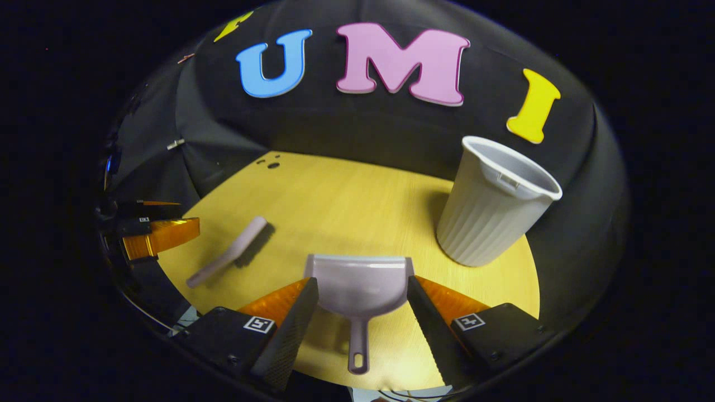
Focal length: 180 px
[INFO] real distance point [387, 153] to point [383, 92]: 255 mm.
[INFO] sensor-to-point [413, 235] distance: 424 mm.
[INFO] point [387, 153] observed depth: 619 mm.
[INFO] point [224, 215] depth (from camera): 451 mm.
[INFO] point [392, 215] camera range: 483 mm.
